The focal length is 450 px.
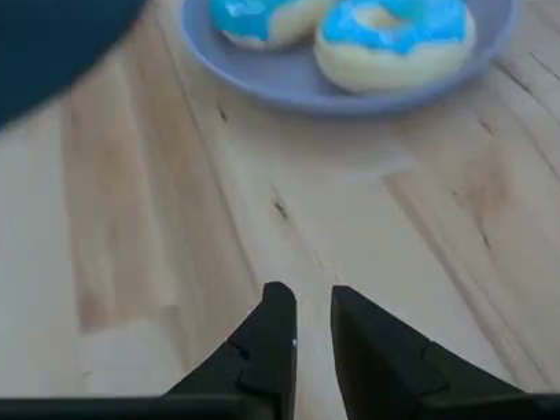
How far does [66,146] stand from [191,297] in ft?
0.415

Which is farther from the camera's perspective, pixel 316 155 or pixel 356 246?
pixel 316 155

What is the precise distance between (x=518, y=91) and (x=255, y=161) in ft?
0.489

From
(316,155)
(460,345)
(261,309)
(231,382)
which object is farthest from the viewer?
(316,155)

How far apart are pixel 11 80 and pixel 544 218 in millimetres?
316

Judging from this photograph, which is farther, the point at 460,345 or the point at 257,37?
the point at 257,37

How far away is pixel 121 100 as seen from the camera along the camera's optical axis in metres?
0.270

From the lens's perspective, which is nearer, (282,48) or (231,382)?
(231,382)

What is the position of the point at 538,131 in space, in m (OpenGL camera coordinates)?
(0.132, 0.040, -0.231)

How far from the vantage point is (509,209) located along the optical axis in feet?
0.671

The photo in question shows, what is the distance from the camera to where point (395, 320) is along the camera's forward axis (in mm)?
85

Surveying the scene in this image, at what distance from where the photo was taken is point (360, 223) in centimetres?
20.6

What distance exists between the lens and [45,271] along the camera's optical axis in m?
0.203

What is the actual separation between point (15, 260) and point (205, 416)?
211 mm

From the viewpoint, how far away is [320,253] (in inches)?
7.80

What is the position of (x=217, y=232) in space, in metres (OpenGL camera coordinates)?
(-0.029, -0.011, -0.209)

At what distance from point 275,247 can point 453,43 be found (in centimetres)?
12.8

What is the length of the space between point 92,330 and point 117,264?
32 millimetres

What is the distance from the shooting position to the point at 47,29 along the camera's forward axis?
0.318 metres

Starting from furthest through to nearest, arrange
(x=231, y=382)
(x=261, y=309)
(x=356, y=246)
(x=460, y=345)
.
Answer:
1. (x=356, y=246)
2. (x=460, y=345)
3. (x=261, y=309)
4. (x=231, y=382)

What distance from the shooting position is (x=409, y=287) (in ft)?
0.610

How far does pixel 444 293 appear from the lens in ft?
0.601

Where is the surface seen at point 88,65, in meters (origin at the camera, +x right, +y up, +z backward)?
(-0.124, 0.094, -0.290)
